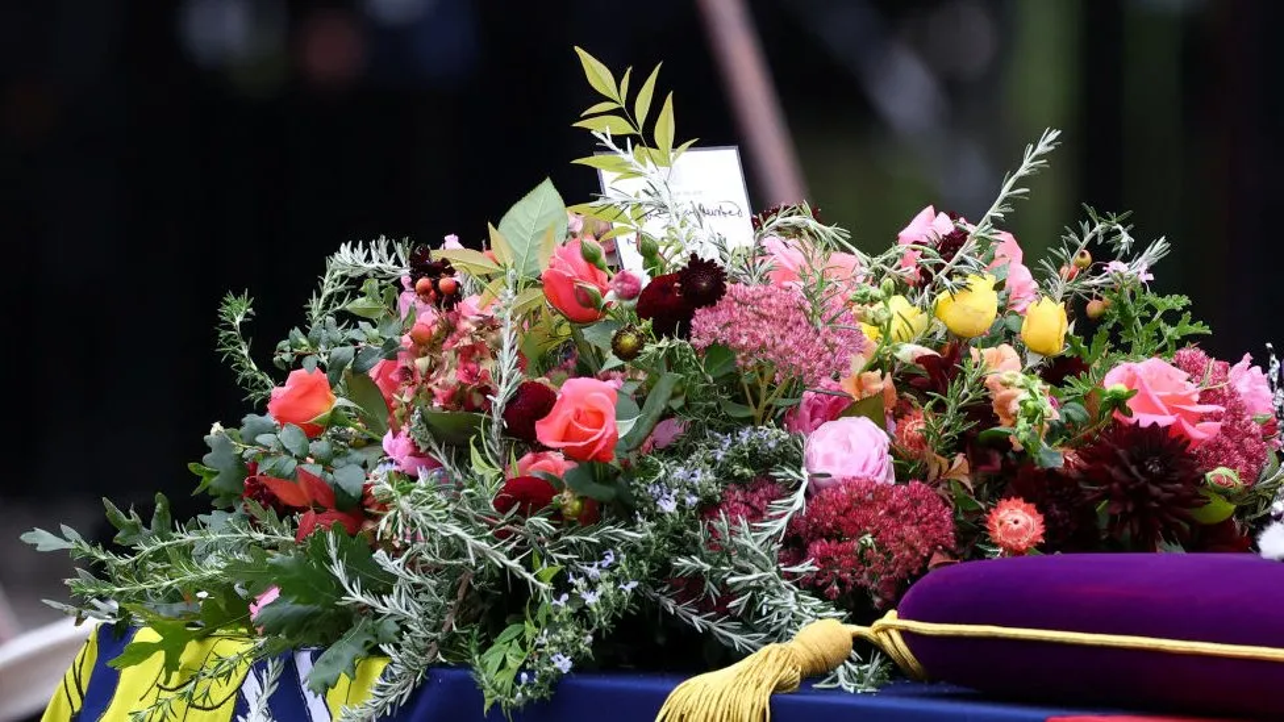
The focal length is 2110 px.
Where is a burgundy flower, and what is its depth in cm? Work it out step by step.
Pixel: (1141, 483)
Opposite edges: (1099, 435), (1187, 535)
Size in the image = sqrt((1187 - 1099)**2 + (535 - 435)**2) = 133 px
Real size ~ 8.5 cm
Depth = focal length * real size / size in the image = 2110 * 8.5 / 133 = 134.8 cm
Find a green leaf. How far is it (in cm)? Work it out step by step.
Pixel: (533, 226)
Opposite edges: (517, 271), (550, 180)
Size in the image = sqrt((550 - 517)**2 + (271 - 180)**2) = 97 px
Real size ~ 6.9 cm
Depth = focal length * real size / size in the image = 2110 * 6.9 / 97 = 150.1 cm
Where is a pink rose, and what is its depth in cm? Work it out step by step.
Pixel: (1163, 399)
Opposite edges: (1112, 368), (1217, 430)
Size in the image = sqrt((1217 - 1112)**2 + (430 - 368)**2) = 122 px
Real size ~ 8.1 cm
Depth = focal length * real size / size in the image = 2110 * 8.1 / 122 = 140.1 cm
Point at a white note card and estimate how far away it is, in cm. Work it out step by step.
Pixel: (696, 188)
Opposite edges: (616, 238), (743, 183)
Size in the image = sqrt((743 - 616)**2 + (238 - 183)**2) = 138 px
Real size ~ 10.7 cm
Depth = focal length * real size / size in the image = 2110 * 10.7 / 138 = 163.6 cm
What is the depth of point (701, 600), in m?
1.355
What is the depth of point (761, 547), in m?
1.338
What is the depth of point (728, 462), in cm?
137.5
